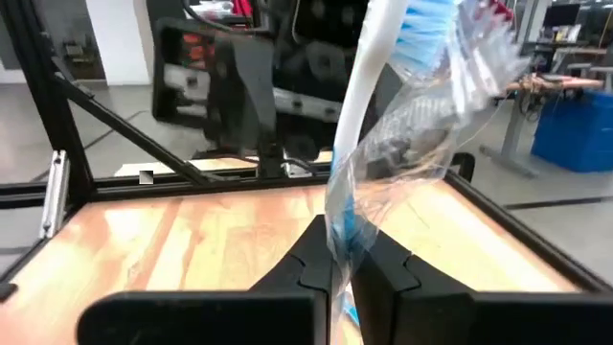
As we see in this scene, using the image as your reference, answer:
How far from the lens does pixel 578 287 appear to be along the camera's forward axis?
379 mm

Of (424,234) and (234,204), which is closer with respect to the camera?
(424,234)

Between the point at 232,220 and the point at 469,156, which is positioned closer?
the point at 232,220

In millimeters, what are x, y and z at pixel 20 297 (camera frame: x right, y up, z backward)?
(-355, -153, -377)

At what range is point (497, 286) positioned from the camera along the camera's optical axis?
0.384 metres

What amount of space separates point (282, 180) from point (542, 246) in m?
0.444

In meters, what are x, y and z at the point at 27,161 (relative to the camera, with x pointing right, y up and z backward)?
(-2.678, 0.117, -2.908)

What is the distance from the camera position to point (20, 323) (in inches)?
13.52

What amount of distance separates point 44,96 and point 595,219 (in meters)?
2.816

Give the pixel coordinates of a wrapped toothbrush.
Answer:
(352, 113)

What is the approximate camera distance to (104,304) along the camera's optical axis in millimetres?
34

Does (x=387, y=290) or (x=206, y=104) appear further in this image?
(x=206, y=104)

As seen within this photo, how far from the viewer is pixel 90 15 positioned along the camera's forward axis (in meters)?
4.529

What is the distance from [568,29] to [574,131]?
284.6cm

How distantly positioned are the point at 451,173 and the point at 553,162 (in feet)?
9.827

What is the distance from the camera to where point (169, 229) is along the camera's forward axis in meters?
0.503

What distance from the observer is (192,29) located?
0.530 ft

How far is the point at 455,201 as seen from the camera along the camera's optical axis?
0.574 meters
